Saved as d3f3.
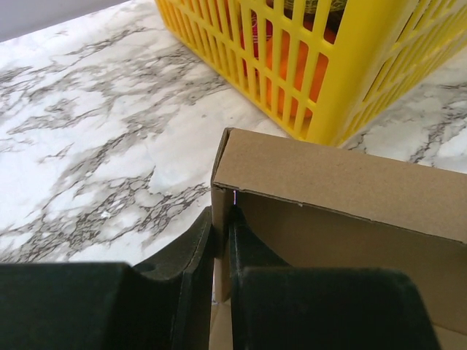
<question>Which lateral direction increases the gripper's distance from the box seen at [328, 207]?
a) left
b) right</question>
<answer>a)</answer>
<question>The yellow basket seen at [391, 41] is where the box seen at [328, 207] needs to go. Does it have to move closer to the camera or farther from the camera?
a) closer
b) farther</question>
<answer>b)</answer>
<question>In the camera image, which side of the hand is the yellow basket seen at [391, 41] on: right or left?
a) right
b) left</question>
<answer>a)</answer>
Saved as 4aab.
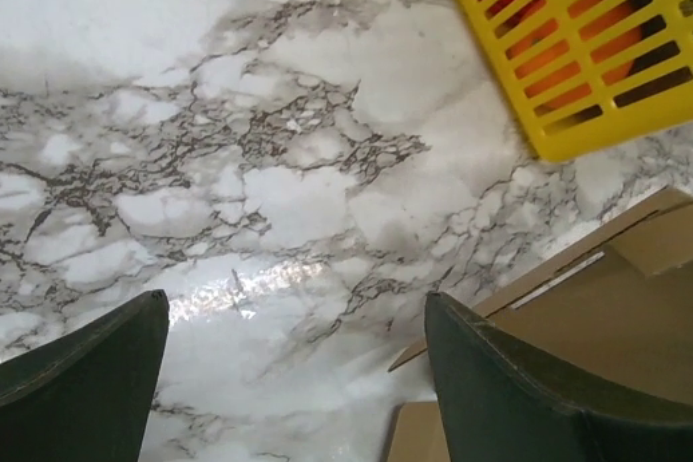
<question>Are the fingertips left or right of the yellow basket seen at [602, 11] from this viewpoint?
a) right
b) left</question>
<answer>b)</answer>
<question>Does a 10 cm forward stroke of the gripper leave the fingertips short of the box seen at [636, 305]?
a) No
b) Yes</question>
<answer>a)</answer>
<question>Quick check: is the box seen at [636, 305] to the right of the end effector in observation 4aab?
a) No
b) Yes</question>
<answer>b)</answer>
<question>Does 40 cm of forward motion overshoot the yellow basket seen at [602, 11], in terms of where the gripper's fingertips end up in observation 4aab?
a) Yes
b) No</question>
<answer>a)</answer>
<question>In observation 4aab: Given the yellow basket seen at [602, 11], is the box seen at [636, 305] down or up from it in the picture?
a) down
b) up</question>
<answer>a)</answer>
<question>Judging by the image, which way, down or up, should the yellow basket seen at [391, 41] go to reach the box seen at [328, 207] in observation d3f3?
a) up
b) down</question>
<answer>b)</answer>
